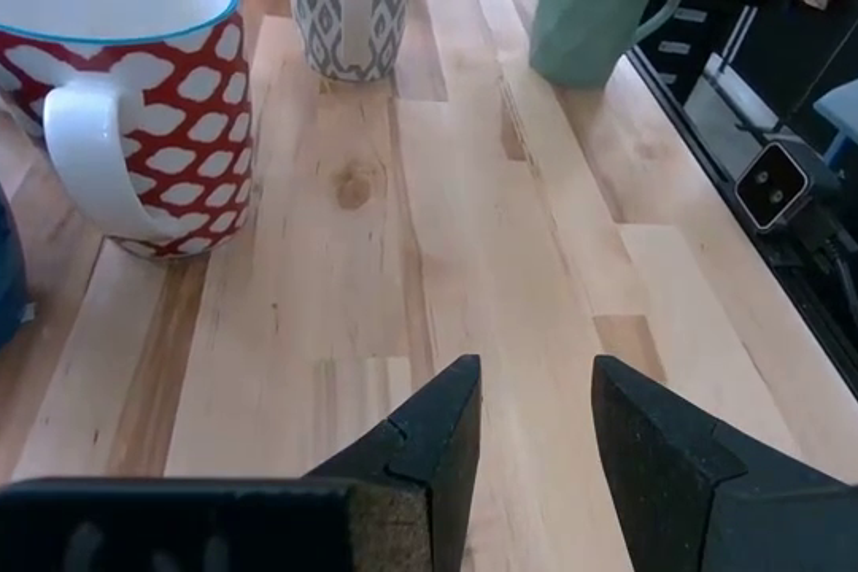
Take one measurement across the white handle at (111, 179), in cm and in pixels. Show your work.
Real size ≈ 5.1 cm
Edge pixels: (80, 80), (130, 237)
Apparent size = √((130 - 80)² + (237 - 80)²) = 165 px
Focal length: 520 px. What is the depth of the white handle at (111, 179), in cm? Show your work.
Depth = focal length · real size / apparent size = 520 · 5.1 / 165 = 16.1 cm
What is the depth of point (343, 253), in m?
0.26
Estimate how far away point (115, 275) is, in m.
0.22
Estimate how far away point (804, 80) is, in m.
2.37
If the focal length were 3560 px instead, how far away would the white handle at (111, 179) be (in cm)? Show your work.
Depth = focal length · real size / apparent size = 3560 · 5.1 / 165 = 110.0 cm
